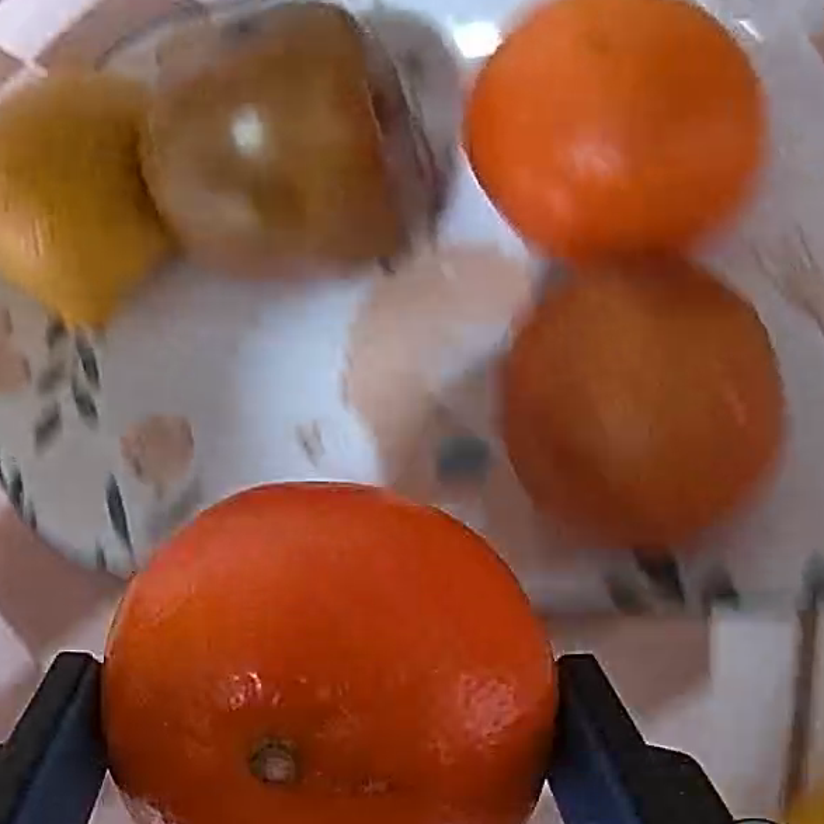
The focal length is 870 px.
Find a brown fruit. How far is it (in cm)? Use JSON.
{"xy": [645, 409], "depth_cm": 13.5}
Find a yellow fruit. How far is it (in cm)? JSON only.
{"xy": [59, 205], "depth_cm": 18.9}
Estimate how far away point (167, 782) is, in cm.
9.2
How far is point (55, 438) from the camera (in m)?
0.230
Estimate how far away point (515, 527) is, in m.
0.183
